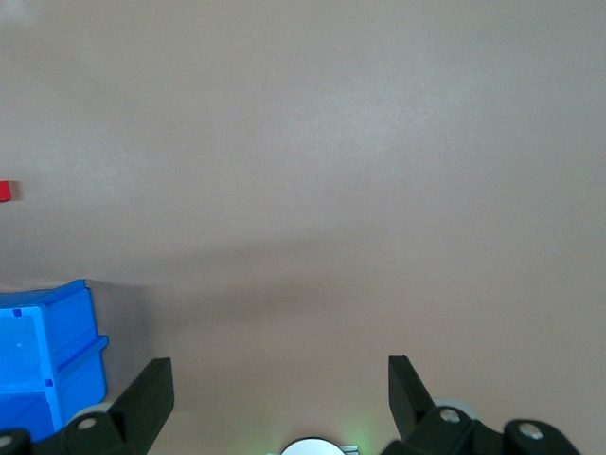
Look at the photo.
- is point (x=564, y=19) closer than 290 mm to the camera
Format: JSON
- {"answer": false}
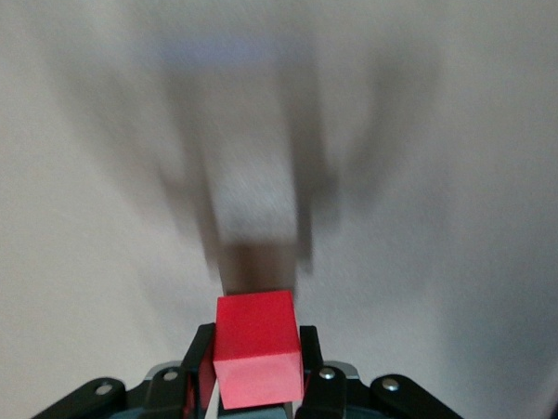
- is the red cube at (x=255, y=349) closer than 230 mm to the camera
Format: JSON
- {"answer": true}
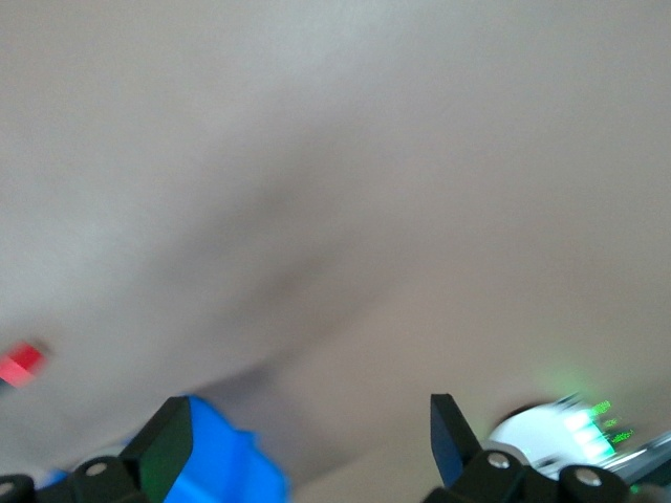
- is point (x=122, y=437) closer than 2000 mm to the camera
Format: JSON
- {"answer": true}
